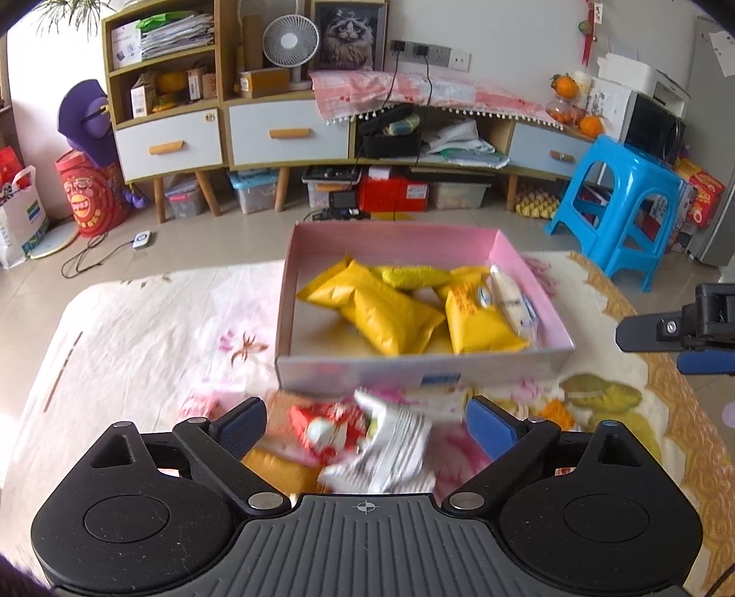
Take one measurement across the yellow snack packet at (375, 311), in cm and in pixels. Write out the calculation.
True span: about 11.6 cm
Endpoints: (319, 276), (427, 343)
Apparent span = sqrt((427 - 319)^2 + (343 - 276)^2) = 127 px
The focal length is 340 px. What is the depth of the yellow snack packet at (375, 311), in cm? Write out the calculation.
Depth = focal length * true span / apparent span = 340 * 11.6 / 127 = 31.1 cm
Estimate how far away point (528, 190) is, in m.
1.300
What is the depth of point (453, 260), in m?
0.410
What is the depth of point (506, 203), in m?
1.299
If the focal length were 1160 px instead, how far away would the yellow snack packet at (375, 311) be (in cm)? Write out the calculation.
Depth = focal length * true span / apparent span = 1160 * 11.6 / 127 = 106.0 cm
